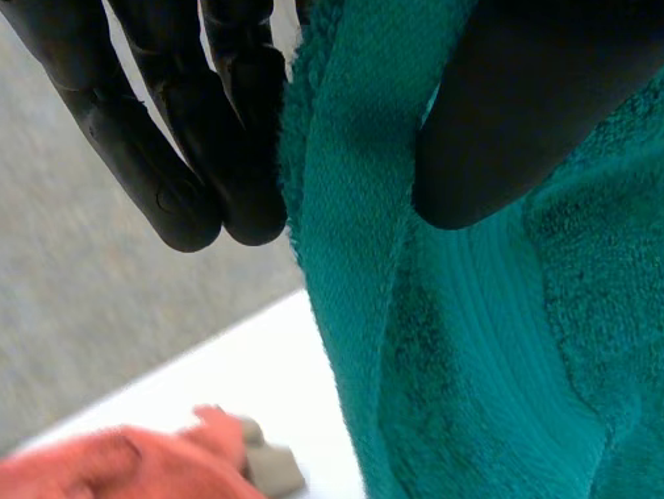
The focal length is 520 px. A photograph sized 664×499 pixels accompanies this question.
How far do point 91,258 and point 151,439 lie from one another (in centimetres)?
33.6

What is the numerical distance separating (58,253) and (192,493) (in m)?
0.389

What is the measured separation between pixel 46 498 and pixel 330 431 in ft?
0.750

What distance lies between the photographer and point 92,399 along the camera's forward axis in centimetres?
65.6

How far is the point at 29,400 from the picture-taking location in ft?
2.052

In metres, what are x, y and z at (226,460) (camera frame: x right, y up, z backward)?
(-0.078, -0.156, -0.377)

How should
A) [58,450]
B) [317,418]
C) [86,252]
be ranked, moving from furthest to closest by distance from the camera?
[86,252] > [317,418] > [58,450]

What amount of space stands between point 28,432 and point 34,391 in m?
0.056

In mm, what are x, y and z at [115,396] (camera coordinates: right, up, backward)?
(-280, -190, -652)

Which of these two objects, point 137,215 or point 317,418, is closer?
point 317,418

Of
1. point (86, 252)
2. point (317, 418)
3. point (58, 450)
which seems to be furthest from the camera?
point (86, 252)

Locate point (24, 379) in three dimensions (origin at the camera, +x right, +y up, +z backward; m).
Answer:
(-0.379, -0.161, -0.617)

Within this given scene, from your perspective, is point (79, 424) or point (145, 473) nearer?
point (145, 473)

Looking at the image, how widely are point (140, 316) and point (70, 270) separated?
0.103 m

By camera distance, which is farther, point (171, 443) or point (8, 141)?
point (8, 141)

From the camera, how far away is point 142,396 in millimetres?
624

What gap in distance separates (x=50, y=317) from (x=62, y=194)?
0.153 m

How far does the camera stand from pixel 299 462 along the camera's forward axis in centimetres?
42.5

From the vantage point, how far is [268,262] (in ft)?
2.330

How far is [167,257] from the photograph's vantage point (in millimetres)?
653

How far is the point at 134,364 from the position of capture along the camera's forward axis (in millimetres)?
668

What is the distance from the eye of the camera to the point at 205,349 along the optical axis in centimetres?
67.7

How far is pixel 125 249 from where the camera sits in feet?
2.068
